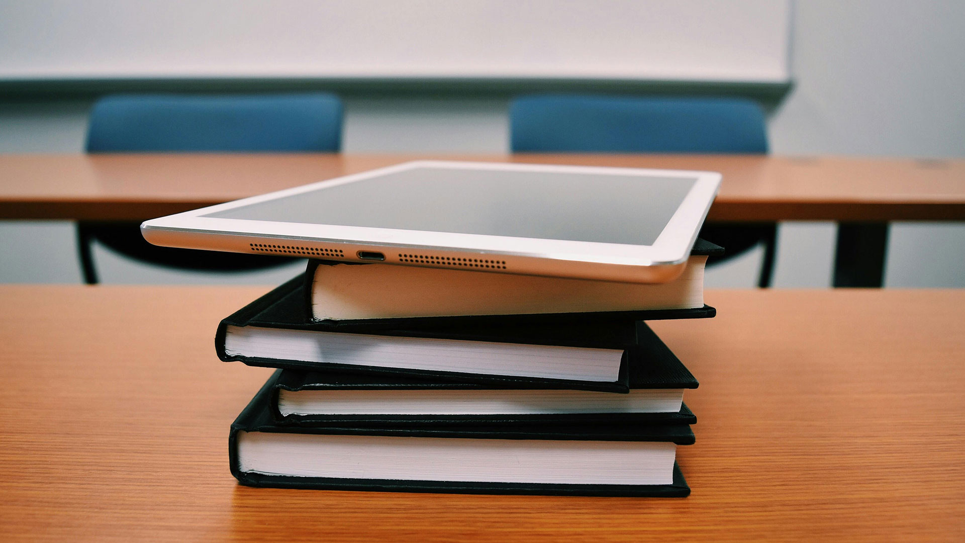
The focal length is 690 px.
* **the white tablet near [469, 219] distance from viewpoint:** 22.5 centimetres.
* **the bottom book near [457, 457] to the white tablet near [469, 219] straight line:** 7.7 centimetres.
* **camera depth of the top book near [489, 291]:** 22.6 centimetres.
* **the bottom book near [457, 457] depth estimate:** 22.5 centimetres.
